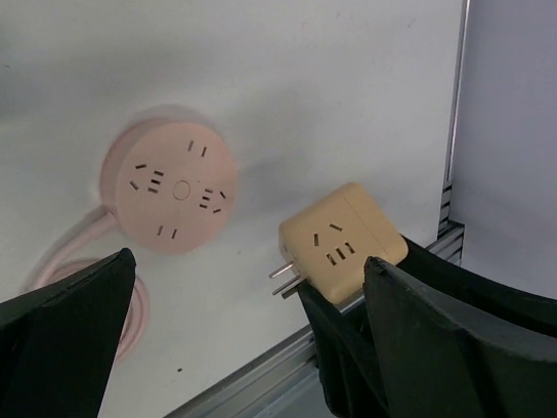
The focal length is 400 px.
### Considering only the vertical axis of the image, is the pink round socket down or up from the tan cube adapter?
Up.

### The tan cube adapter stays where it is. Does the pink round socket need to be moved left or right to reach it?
Right.

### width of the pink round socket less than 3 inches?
No.

